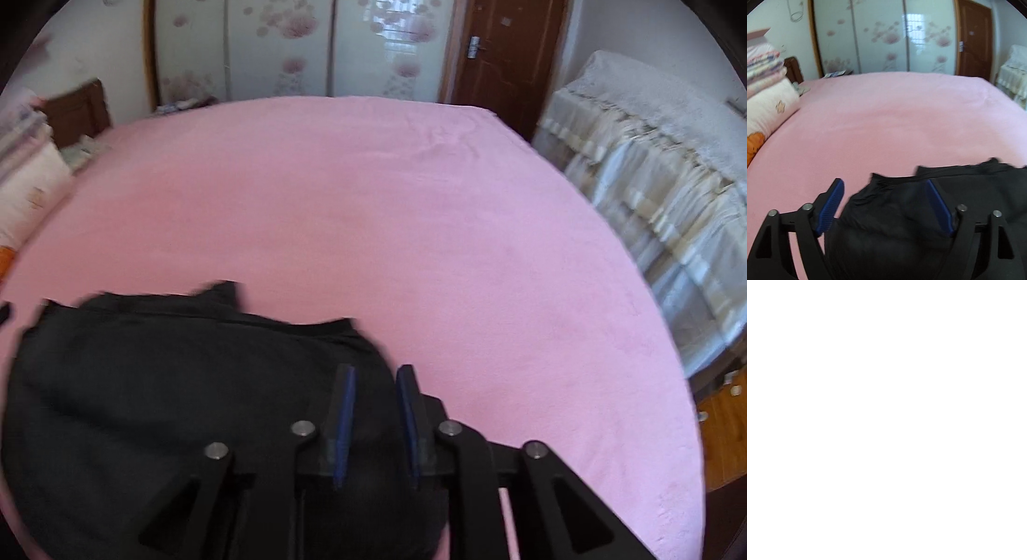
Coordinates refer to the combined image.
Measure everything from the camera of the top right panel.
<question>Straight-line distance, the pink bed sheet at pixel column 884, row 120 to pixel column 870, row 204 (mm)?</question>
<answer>~264 mm</answer>
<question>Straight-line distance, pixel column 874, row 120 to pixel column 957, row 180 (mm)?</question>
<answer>~286 mm</answer>
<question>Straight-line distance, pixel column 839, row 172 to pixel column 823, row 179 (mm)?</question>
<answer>~38 mm</answer>
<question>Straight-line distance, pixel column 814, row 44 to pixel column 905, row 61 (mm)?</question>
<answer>~1415 mm</answer>
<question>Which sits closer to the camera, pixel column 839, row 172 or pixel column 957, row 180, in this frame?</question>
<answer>Pixel column 957, row 180, it seems.</answer>
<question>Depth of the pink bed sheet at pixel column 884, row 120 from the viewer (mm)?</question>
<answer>It's about 397 mm away.</answer>
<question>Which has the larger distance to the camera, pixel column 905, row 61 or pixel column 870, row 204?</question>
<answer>That would be pixel column 905, row 61.</answer>
